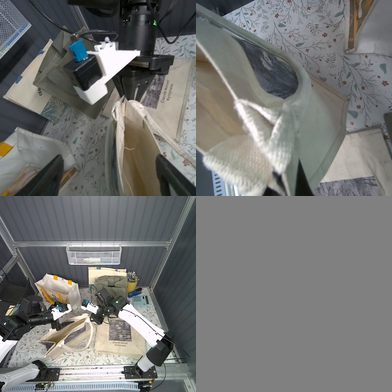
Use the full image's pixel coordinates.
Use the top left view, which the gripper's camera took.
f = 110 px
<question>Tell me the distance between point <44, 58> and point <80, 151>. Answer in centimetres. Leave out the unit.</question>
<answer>38.4</answer>
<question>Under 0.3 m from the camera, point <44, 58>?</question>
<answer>nope</answer>
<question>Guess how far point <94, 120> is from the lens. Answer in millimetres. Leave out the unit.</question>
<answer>538</answer>
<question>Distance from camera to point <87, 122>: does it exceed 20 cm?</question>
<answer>yep</answer>
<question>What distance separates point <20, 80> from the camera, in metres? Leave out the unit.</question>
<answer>0.525</answer>
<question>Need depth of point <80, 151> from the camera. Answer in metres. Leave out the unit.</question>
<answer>0.494</answer>
